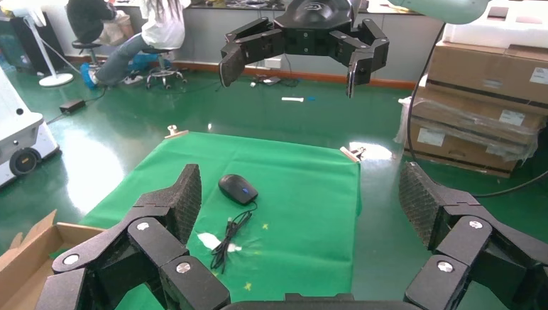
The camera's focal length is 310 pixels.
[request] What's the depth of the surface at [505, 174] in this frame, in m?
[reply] ~1.778 m.
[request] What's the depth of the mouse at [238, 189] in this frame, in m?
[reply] ~0.718 m.
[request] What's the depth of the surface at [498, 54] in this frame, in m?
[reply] ~1.458 m.
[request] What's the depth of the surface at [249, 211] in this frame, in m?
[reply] ~0.694 m.
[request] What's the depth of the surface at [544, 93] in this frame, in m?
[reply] ~1.442 m.
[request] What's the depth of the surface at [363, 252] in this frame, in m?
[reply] ~1.425 m.
